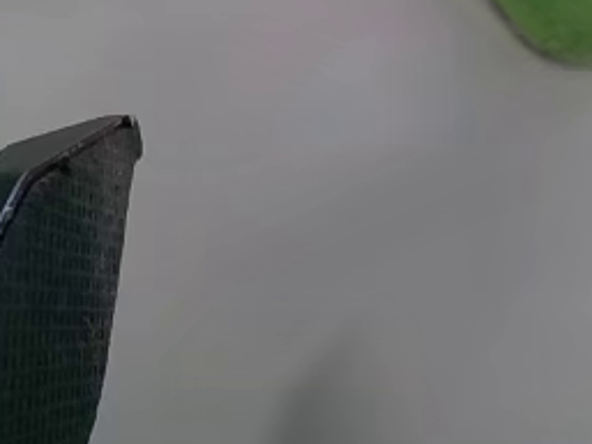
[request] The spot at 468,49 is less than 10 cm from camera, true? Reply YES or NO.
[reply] NO
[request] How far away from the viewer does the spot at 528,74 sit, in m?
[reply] 0.193
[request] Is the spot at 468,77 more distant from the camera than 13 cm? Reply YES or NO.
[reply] YES
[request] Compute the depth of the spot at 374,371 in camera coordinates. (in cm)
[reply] 14.9
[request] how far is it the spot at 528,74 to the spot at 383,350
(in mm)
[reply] 77
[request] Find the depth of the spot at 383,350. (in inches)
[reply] 5.9
